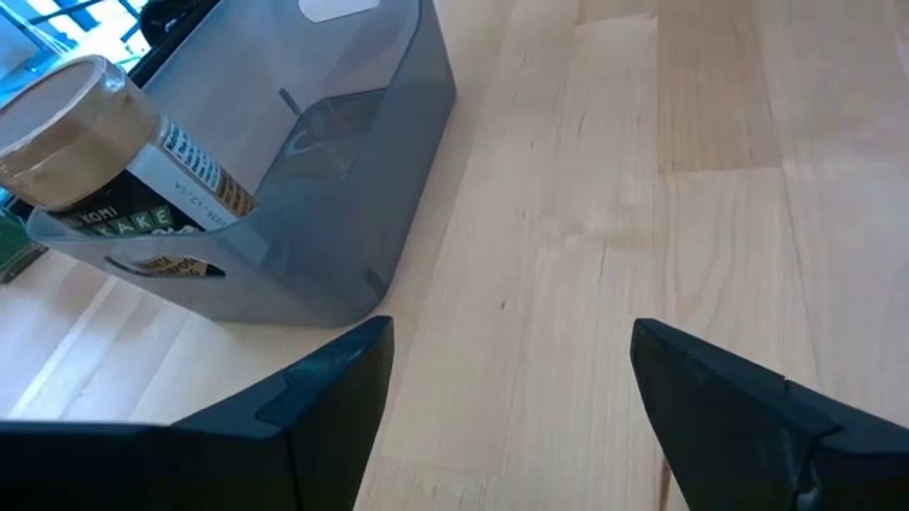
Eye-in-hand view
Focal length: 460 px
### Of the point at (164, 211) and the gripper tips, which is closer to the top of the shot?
The point at (164, 211).

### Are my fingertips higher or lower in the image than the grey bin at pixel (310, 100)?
Lower.

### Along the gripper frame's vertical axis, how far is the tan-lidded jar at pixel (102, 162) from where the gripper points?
Up: 3.3 cm.

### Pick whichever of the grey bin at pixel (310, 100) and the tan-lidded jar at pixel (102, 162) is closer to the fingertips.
The tan-lidded jar.

